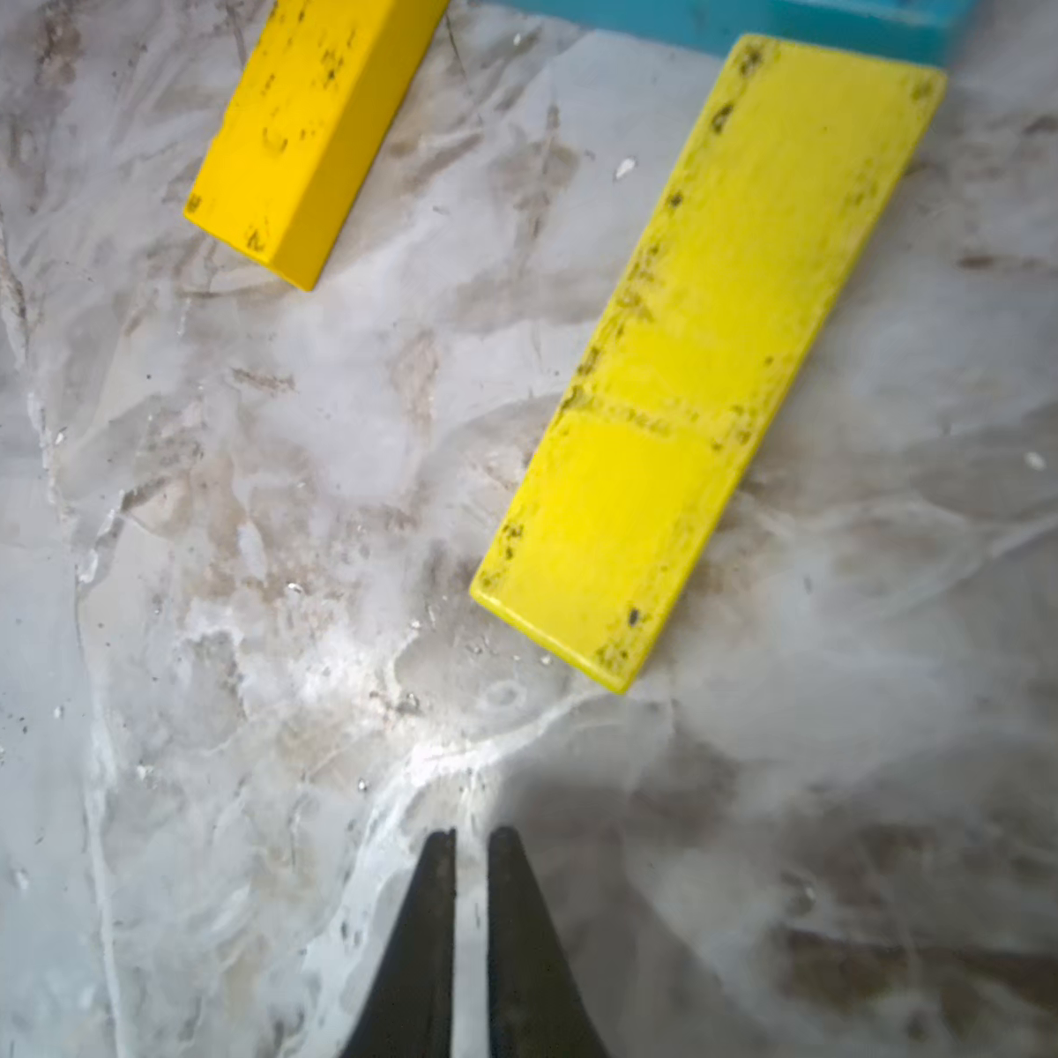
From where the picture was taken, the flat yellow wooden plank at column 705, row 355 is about 8.5 cm away.
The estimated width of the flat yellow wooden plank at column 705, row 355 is 2.8 cm.
